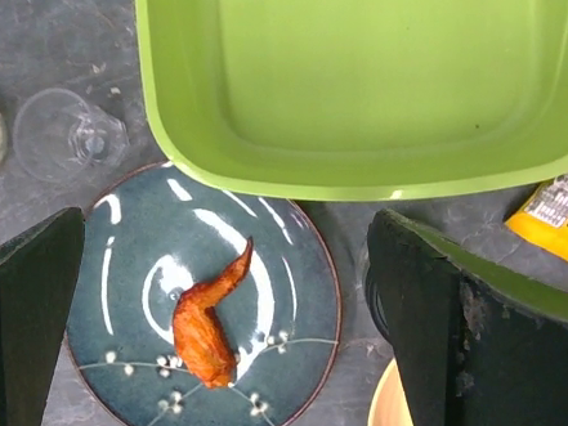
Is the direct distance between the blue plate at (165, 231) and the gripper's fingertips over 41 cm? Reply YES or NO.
NO.

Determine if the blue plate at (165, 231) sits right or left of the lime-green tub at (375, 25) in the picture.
Left.

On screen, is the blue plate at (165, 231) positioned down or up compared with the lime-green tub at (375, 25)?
Down.

